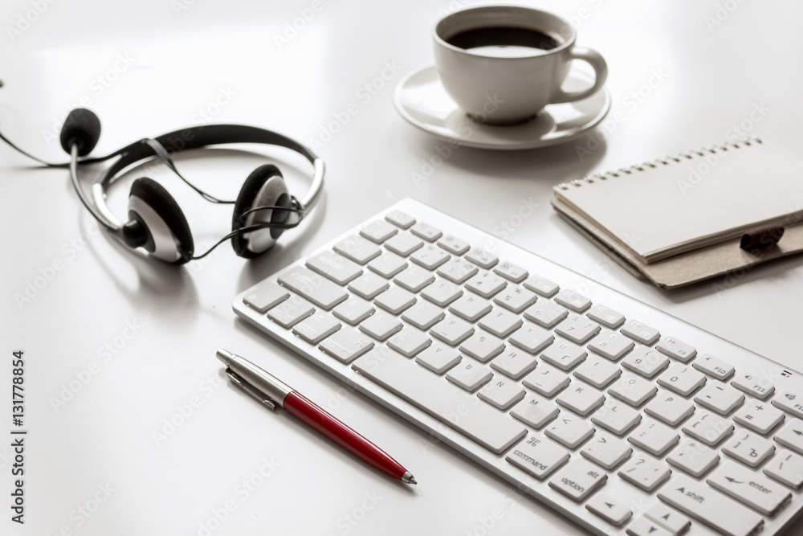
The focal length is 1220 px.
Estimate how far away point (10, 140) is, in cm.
84.4
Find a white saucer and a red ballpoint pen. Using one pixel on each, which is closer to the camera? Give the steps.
White saucer: pixel (472, 133), depth ~ 79.1 cm
Red ballpoint pen: pixel (306, 413), depth ~ 58.5 cm
Comparison: 58.5 < 79.1
Answer: red ballpoint pen
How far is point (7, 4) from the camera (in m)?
1.08
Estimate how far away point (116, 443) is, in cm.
58.5
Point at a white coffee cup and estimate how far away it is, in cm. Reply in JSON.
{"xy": [509, 63], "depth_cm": 75.0}
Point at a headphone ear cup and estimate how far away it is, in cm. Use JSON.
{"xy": [254, 198], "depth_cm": 67.9}
